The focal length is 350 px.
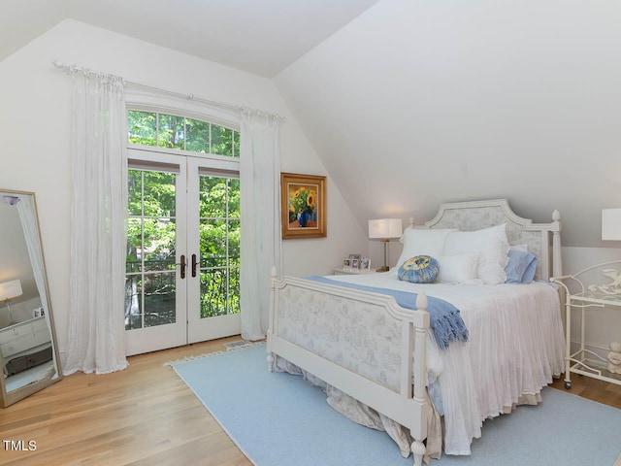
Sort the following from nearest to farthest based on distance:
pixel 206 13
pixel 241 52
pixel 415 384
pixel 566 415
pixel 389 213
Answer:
pixel 415 384
pixel 566 415
pixel 206 13
pixel 241 52
pixel 389 213

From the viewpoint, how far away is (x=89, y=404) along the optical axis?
2.48 metres

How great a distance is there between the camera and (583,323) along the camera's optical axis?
2930 millimetres

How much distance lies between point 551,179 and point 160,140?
3.72 m

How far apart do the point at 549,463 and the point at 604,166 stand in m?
2.16

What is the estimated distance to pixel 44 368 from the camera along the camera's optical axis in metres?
2.78

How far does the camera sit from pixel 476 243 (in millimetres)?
3166

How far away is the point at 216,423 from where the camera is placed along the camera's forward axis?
2.25 metres

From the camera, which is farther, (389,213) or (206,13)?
(389,213)

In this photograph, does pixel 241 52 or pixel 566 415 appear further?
pixel 241 52

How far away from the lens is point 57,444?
6.61 feet

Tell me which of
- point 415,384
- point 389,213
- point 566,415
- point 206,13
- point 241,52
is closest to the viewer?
point 415,384

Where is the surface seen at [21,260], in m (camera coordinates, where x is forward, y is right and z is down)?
(2.71, -2.25, 0.22)

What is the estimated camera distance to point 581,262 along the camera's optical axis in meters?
3.24

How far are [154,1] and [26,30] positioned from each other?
990 millimetres

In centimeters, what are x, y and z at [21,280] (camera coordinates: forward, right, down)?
(269, -224, 36)

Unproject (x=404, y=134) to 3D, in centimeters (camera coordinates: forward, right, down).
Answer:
(353, 95, -100)

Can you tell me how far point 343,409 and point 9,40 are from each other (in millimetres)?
3598

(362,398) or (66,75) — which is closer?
(362,398)

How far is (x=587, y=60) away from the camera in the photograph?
2.21 m

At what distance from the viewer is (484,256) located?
3.03 metres

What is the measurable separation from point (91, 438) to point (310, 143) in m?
3.74

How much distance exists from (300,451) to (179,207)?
2.63 metres
